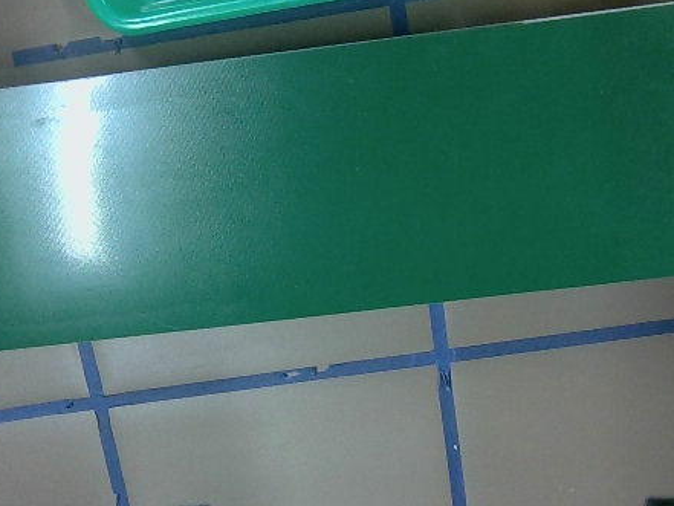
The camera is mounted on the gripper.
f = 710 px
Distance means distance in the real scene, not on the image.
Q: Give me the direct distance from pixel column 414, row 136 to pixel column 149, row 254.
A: around 0.166 m
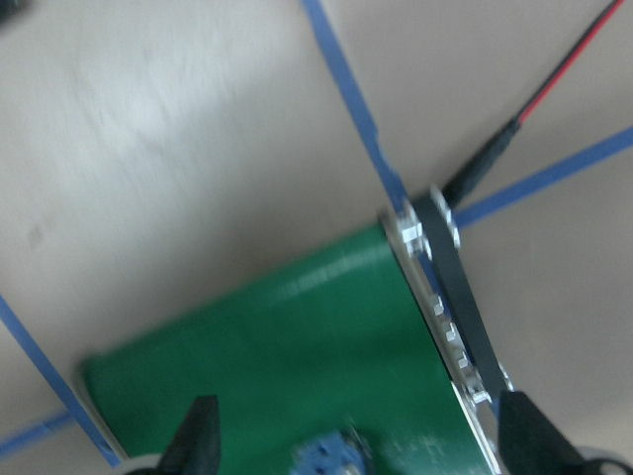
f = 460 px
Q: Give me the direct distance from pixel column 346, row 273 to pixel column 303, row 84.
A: around 0.111 m
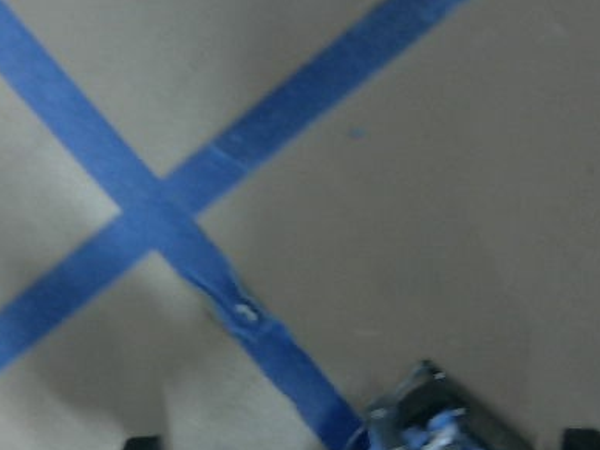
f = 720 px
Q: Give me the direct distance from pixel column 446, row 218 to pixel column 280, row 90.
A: around 0.045 m
